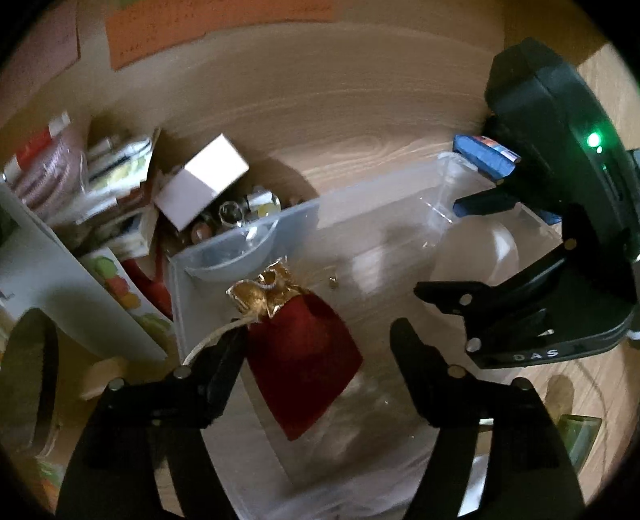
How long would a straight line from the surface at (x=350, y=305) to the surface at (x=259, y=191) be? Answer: That's roughly 4.9 inches.
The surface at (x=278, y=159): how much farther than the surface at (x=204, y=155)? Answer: by 3.7 inches
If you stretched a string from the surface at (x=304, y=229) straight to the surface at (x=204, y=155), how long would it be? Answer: Approximately 3.6 inches.
